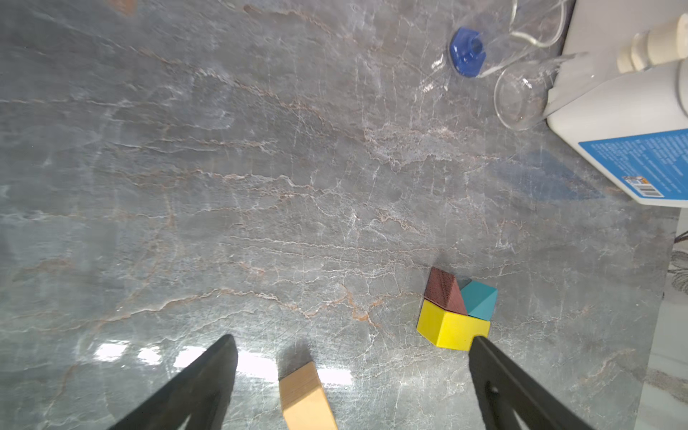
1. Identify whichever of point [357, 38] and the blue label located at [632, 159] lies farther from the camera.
The blue label located at [632, 159] is further away.
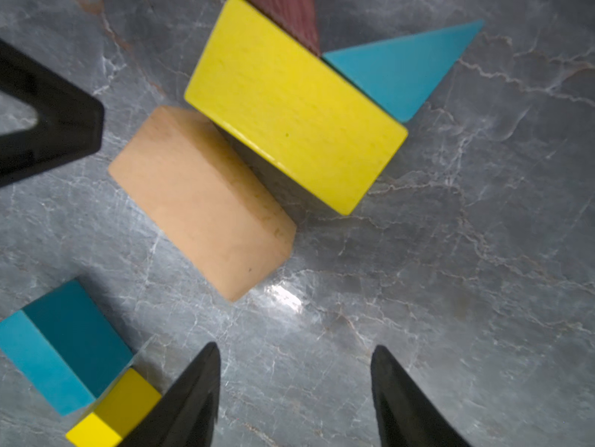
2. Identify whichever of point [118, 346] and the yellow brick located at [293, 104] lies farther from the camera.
Point [118, 346] is further away.
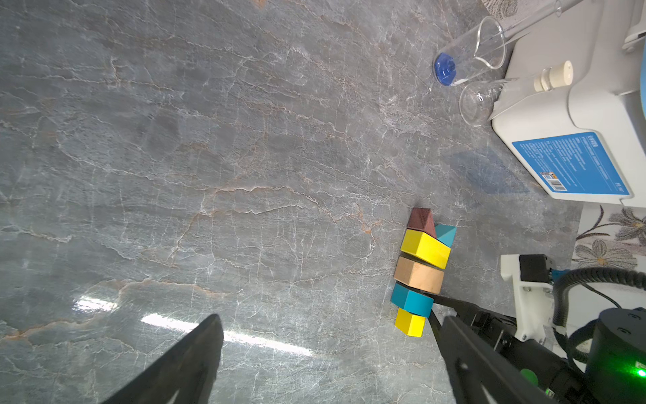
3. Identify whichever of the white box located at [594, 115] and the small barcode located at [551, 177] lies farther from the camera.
The small barcode is further away.
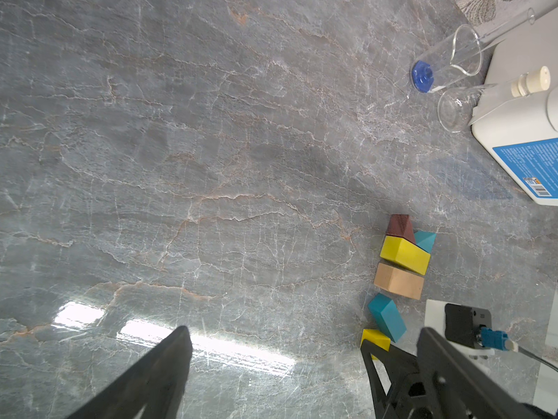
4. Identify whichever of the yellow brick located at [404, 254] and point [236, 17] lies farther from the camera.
The yellow brick located at [404, 254] is further away.
